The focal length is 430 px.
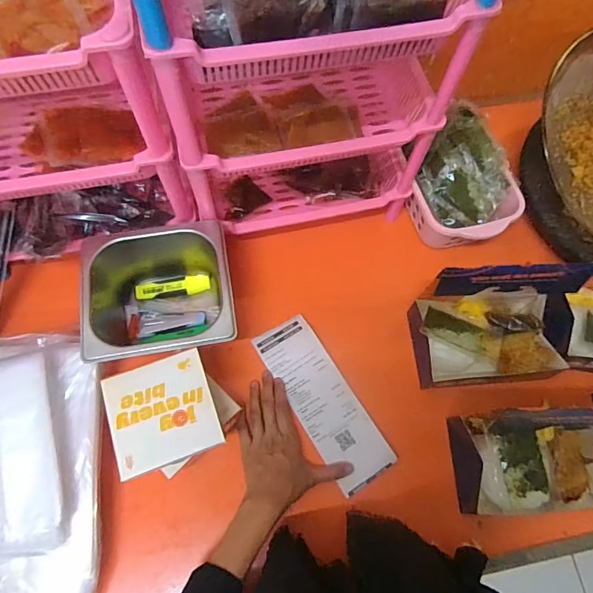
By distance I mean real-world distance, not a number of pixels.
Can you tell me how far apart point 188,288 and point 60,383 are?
19.5cm

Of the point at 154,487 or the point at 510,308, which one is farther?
the point at 510,308

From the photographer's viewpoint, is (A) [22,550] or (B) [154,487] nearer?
(A) [22,550]

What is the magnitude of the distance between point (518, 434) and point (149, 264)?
0.526 meters

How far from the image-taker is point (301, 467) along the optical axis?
0.518 metres

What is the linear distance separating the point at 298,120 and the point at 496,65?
1.794 ft

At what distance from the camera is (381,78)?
0.571 metres

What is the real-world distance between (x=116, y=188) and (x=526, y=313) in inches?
22.60

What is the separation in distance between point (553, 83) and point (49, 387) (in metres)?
0.742

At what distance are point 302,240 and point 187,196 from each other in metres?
0.187

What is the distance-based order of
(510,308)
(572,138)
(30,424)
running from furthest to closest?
(572,138), (510,308), (30,424)

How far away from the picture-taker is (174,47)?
12.98 inches

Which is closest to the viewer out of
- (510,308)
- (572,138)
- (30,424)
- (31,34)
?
(31,34)

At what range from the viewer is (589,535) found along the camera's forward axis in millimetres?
500

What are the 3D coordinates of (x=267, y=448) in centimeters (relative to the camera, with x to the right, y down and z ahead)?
(-3.4, 18.2, 51.8)

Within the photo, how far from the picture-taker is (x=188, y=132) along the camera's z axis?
416 mm

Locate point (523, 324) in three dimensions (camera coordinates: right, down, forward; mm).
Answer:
(298, 37, 566)

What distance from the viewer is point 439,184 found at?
0.611 m

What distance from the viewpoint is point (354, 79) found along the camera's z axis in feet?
1.908

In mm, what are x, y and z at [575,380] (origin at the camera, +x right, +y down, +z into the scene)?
(359, 109, 556)

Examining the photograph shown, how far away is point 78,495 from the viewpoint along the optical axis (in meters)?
0.465

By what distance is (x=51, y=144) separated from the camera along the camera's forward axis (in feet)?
1.596
